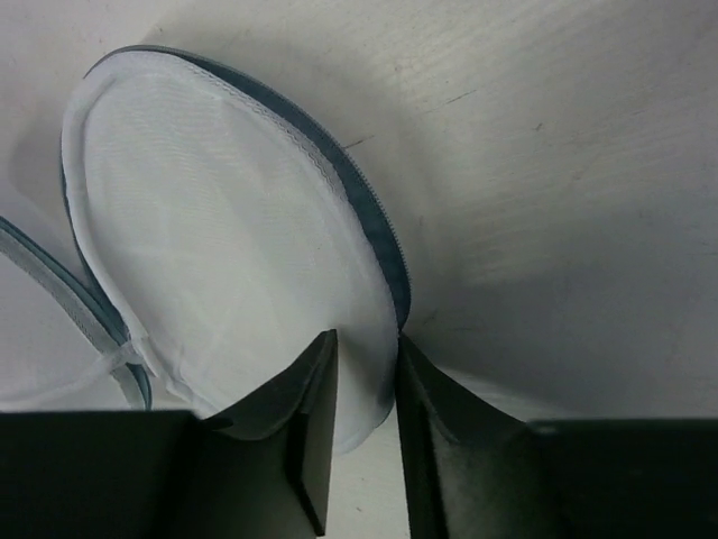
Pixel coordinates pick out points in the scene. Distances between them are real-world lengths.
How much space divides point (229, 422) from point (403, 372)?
0.06 meters

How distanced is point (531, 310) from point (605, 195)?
0.04 metres

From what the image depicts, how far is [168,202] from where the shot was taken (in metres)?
0.17

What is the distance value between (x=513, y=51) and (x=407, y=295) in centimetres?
7.2

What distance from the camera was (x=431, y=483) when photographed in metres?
0.07

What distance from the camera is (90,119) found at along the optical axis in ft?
0.56

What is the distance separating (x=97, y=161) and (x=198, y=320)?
77 mm

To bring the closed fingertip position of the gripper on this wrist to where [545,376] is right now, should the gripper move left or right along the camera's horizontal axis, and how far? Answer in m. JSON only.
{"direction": "right", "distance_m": 0.051}

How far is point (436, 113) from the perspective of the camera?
0.11 metres

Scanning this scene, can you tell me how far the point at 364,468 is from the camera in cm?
20.0

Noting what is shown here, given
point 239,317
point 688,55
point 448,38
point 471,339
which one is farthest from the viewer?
point 239,317

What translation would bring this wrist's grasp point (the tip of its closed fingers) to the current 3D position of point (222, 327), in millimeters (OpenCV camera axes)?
(-59, 3, 34)

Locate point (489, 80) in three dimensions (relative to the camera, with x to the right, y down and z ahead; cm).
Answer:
(2.7, -4.3, 9.7)

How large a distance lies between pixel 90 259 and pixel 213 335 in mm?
72

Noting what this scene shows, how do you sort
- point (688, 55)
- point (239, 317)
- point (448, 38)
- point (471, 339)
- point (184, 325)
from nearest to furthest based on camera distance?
point (688, 55) → point (448, 38) → point (471, 339) → point (239, 317) → point (184, 325)

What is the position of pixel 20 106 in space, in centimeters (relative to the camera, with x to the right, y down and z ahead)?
(-18.3, -9.0, 23.0)

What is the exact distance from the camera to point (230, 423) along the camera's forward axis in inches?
2.88

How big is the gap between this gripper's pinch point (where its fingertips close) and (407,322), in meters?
0.02

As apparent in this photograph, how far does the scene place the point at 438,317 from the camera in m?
0.14

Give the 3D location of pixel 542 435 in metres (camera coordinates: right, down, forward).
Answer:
(0.013, 0.012, 0.034)

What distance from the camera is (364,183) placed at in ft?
0.41

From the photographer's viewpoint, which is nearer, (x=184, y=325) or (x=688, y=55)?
(x=688, y=55)

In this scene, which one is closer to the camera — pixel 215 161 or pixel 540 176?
pixel 540 176

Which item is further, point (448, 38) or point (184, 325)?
point (184, 325)

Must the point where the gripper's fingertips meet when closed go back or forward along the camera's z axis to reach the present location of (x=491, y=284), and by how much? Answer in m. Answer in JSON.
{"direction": "back", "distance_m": 0.030}

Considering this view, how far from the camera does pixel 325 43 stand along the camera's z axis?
0.375 ft

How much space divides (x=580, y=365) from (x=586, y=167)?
5.2cm
